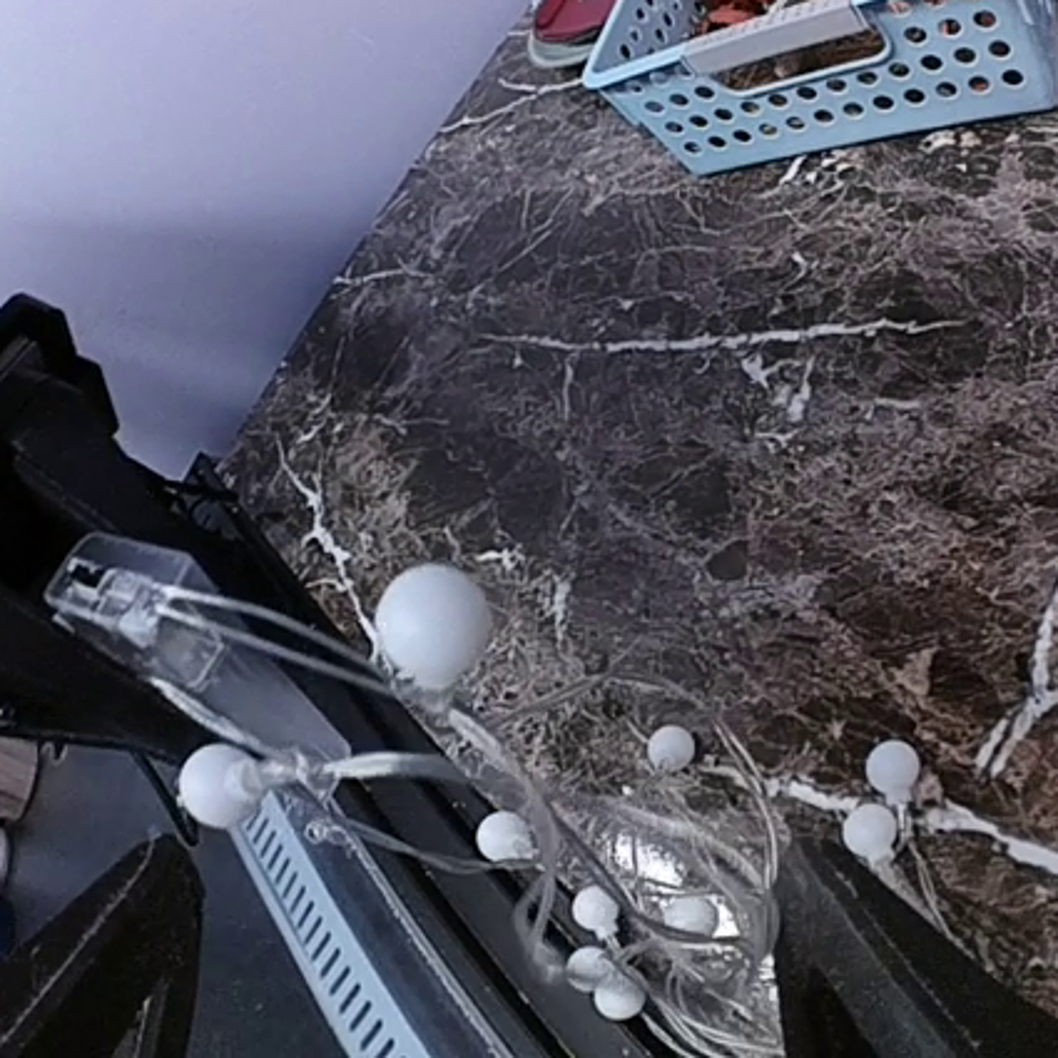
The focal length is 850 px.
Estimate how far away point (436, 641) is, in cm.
10.9
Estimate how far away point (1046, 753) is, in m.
0.186
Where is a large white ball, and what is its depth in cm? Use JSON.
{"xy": [210, 790], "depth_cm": 13.8}
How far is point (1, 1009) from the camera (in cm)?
5.6
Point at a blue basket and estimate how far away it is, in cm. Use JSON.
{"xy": [967, 26], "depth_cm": 24.9}
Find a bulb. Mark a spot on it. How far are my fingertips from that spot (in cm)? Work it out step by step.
Where the fingertips would meet: pixel (486, 894), depth ~ 9.4 cm
Bulb: pixel (431, 616), depth ~ 11.0 cm
Forward = object depth - fingertip depth = 11.0 - 9.4 = 1.6 cm
Right of the fingertips ~ -0.7 cm
Down from the fingertips ~ -3.2 cm
Total distance = sqrt(forward**2 + right**2 + down**2) = sqrt(1.6**2 + (-0.7)**2 + (-3.2)**2) = 3.6 cm
